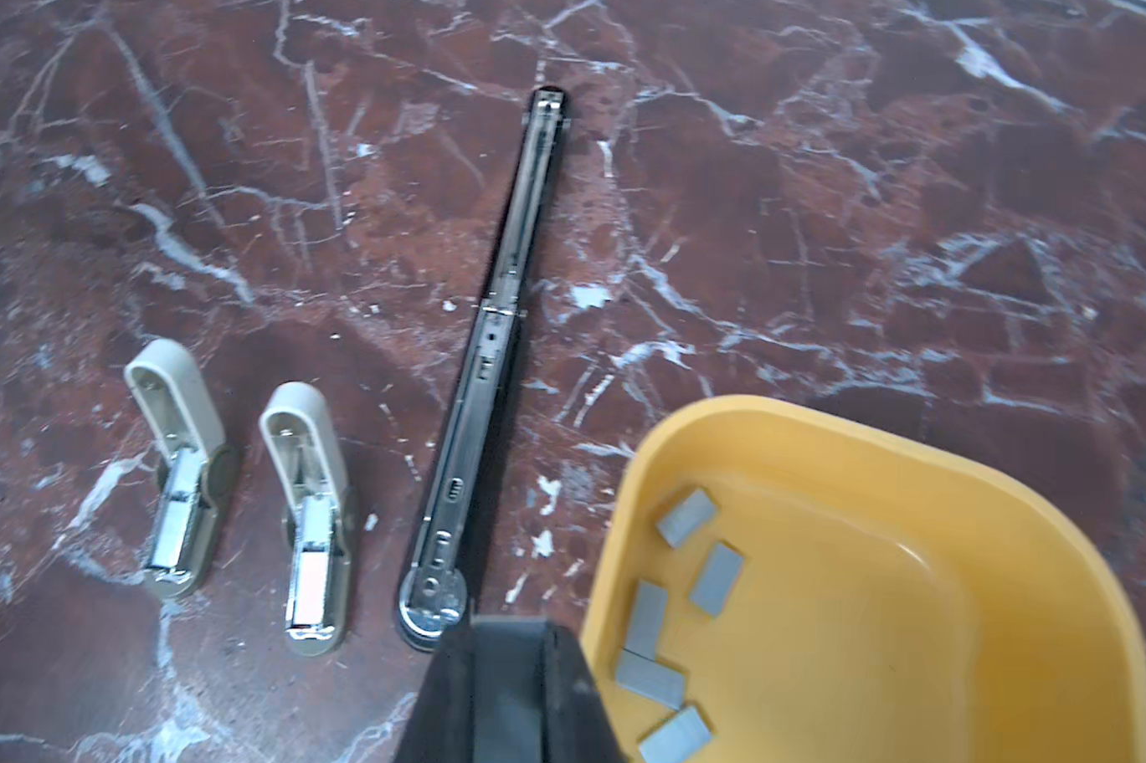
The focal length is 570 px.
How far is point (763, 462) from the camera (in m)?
0.245
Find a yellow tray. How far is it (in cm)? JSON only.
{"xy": [919, 670], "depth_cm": 22.9}
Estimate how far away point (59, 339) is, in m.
0.325
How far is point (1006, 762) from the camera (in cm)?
20.4
